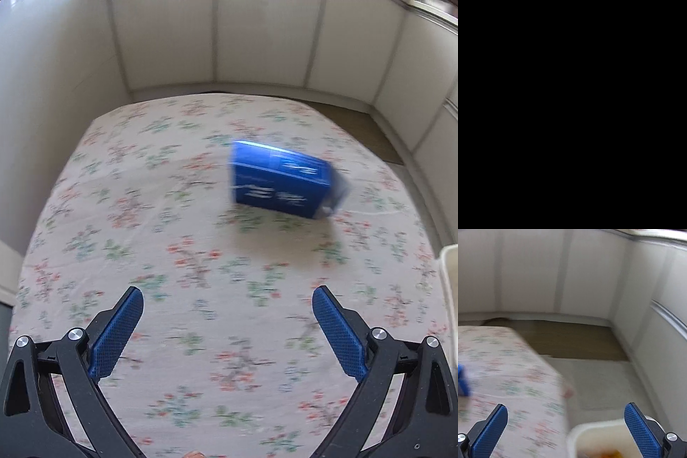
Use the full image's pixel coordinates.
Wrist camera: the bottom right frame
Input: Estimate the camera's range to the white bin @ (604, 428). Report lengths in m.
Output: 0.269 m.
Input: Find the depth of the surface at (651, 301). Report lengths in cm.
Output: 66.6 cm.
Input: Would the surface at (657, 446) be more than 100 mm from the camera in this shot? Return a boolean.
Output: False
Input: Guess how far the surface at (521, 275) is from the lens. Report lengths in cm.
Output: 84.5 cm.
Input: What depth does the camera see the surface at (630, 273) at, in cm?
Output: 83.9 cm.
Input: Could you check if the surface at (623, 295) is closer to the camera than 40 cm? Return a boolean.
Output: False
